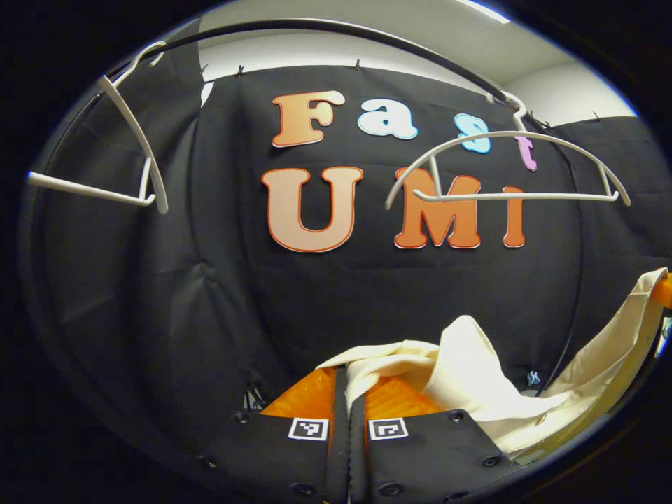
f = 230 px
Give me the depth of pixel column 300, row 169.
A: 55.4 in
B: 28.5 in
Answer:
B
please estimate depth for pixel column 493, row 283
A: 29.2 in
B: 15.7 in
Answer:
A
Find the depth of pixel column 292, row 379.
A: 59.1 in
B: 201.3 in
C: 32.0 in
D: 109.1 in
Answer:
C
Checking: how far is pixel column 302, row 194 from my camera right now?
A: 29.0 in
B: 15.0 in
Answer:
A
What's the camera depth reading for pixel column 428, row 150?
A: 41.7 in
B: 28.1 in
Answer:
B
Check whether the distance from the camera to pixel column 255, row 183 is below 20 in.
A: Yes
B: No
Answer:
B
